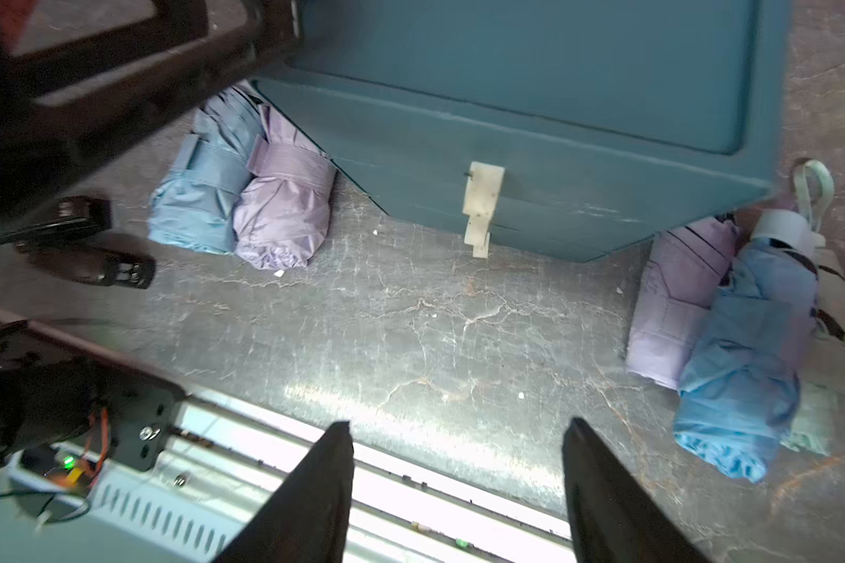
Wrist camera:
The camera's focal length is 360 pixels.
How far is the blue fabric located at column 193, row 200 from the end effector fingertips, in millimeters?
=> 289
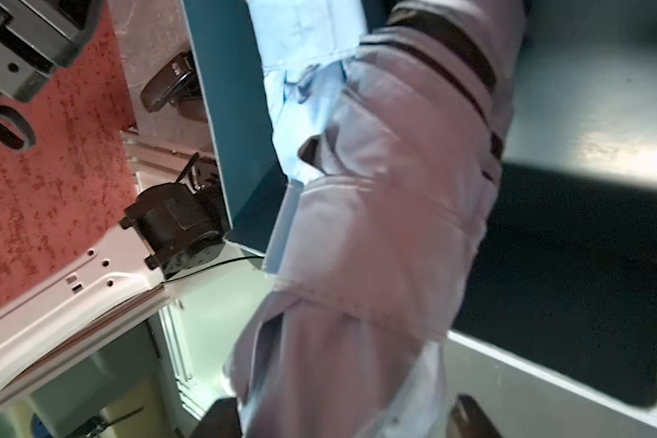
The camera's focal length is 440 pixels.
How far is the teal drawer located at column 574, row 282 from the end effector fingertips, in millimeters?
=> 112
